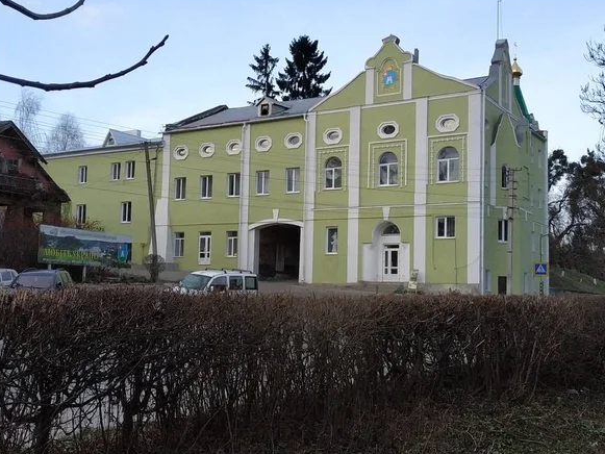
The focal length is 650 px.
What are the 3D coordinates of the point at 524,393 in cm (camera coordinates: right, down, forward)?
(281, 211, 821)

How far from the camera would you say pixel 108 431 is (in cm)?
482

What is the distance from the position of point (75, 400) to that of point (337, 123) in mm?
35093

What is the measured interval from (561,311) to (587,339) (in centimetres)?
72

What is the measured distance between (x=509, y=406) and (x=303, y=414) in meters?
3.20

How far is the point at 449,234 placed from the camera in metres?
34.6

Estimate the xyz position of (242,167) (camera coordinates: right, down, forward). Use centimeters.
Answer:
(-389, -386, 4160)

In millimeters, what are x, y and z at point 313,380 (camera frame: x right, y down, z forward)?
(105, 1409, 5937)

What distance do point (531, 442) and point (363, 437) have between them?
6.47 feet

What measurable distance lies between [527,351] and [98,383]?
5.93m

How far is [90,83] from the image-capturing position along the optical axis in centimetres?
208

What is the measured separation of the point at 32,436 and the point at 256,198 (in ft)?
121

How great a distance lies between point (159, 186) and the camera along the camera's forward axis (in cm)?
4453

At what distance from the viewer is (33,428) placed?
4.29m

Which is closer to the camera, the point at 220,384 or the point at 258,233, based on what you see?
the point at 220,384

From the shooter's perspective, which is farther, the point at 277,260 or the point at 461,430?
the point at 277,260

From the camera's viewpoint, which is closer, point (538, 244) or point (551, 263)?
point (538, 244)

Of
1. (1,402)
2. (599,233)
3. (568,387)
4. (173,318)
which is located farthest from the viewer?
(599,233)

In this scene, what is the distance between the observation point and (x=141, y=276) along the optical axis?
3859 cm

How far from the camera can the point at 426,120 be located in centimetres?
3549

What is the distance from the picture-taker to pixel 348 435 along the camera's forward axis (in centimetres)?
601

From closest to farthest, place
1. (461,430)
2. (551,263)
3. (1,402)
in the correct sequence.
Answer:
(1,402) → (461,430) → (551,263)

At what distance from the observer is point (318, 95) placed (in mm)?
65003
